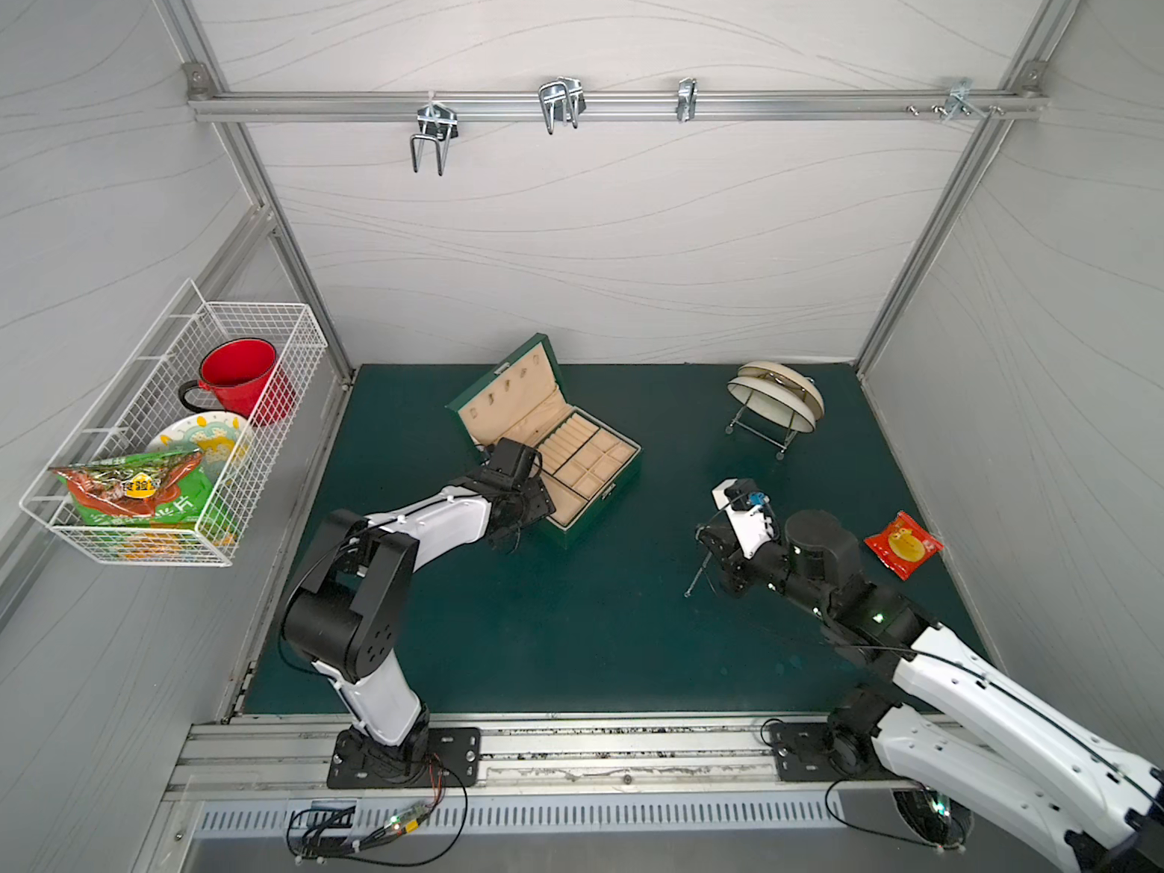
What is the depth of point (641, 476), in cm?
108.3
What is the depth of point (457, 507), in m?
0.635
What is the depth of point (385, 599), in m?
0.475
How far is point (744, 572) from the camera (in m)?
0.681
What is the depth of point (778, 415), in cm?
109.2
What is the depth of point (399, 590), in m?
0.489
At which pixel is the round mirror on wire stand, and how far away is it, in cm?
(779, 403), 94.4 cm
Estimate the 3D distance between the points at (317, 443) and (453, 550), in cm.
68.7
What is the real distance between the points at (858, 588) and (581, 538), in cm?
48.1
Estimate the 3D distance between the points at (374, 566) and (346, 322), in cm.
81.5
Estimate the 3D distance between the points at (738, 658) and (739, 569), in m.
0.255
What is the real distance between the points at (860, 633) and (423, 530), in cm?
45.5
